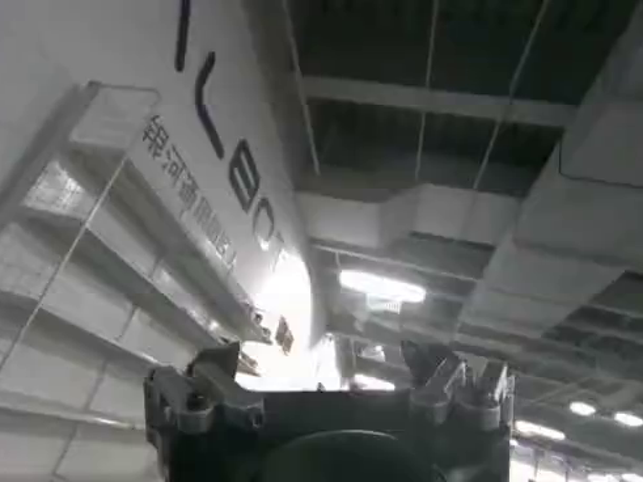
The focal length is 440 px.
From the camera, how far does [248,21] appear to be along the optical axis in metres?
3.142

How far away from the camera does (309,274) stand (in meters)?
6.860

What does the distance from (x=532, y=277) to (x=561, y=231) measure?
3.785 ft

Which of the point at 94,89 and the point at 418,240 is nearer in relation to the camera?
the point at 94,89

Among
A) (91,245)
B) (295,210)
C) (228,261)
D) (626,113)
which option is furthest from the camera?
(295,210)

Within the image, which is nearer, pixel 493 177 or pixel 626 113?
pixel 626 113

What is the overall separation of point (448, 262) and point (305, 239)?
2.013 metres

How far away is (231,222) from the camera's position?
3.624 m

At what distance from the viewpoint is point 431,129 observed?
4.770 metres

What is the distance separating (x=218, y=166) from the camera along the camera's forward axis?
318.2 centimetres

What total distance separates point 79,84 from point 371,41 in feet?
8.946

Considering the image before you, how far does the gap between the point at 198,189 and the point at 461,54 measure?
94.87 inches

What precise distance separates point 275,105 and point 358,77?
0.798 metres

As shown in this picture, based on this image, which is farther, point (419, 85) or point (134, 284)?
point (419, 85)

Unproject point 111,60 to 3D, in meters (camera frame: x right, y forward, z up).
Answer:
(-0.969, 1.968, 0.830)

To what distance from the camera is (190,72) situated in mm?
2587

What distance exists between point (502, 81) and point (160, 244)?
9.269 ft

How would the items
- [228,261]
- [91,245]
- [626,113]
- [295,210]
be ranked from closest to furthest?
[91,245] < [626,113] < [228,261] < [295,210]

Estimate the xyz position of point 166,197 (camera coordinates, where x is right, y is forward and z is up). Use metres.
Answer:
(-0.953, 2.636, 0.269)

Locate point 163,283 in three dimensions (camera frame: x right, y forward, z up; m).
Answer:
(-1.028, 2.761, -0.276)

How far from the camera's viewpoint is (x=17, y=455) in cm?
190.9

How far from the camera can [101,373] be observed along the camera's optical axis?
231.9 centimetres

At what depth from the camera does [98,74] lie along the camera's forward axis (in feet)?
6.257
